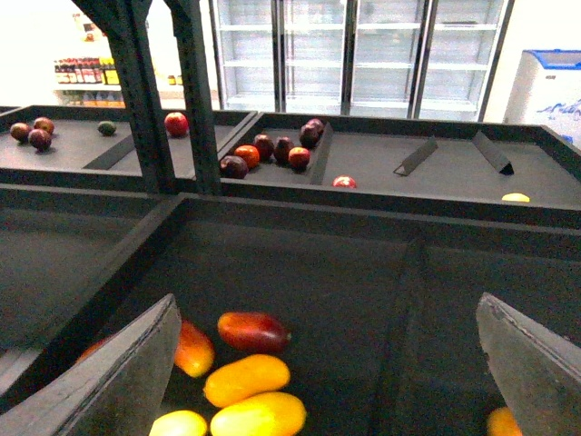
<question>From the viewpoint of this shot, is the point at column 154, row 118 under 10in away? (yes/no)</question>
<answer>No</answer>
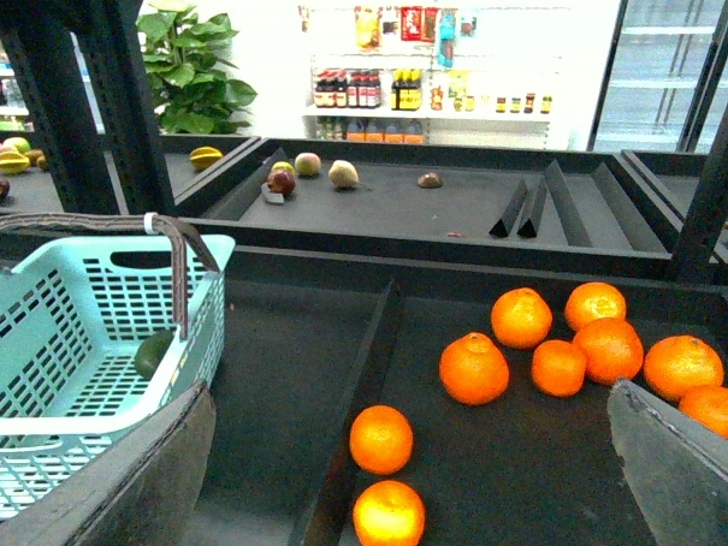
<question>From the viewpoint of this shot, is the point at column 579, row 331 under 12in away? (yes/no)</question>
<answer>No</answer>
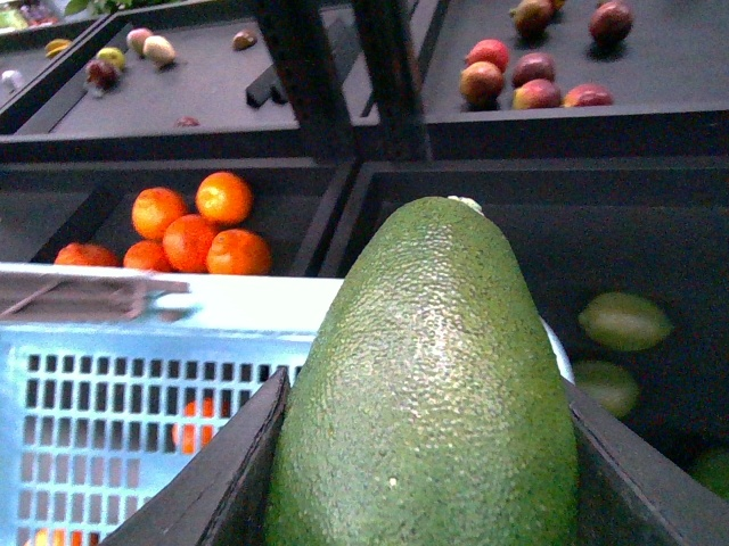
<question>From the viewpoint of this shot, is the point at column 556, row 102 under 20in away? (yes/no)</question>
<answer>No</answer>
